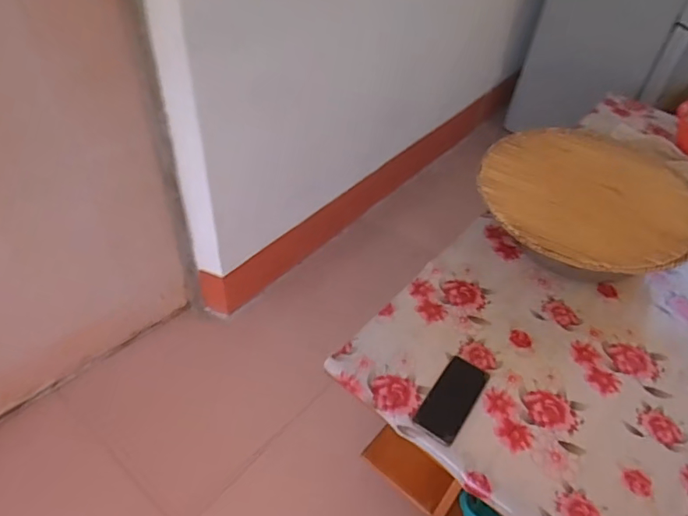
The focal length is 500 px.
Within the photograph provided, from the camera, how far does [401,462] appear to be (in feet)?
4.046

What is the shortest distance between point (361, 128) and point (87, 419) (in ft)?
4.127

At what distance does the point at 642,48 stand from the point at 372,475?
1.773 meters

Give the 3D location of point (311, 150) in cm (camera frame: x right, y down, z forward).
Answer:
(-10.7, -34.8, 163.1)

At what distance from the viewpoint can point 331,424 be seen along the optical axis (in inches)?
53.56

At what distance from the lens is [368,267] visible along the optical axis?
1607 millimetres

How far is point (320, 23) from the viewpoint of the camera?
54.98 inches

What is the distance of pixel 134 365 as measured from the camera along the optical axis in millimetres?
1498

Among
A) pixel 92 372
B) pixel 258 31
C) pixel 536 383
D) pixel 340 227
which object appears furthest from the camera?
pixel 340 227

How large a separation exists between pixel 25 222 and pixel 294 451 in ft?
2.860

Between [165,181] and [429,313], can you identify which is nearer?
[429,313]

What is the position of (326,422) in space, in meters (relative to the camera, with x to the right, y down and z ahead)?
(-0.050, 0.449, 1.373)

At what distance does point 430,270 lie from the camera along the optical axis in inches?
42.06

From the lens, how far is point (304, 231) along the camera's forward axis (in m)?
1.748

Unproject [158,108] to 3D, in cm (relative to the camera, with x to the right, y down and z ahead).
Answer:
(-41.2, -33.1, 111.2)

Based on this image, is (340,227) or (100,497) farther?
(340,227)

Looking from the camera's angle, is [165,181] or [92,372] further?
[92,372]

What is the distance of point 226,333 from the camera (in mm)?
1573

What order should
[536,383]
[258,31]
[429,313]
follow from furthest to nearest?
[258,31], [429,313], [536,383]

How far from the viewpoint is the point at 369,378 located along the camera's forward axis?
0.908m

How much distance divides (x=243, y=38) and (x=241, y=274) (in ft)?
2.232

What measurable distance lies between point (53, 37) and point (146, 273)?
27.09 inches

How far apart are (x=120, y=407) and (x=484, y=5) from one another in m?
1.885
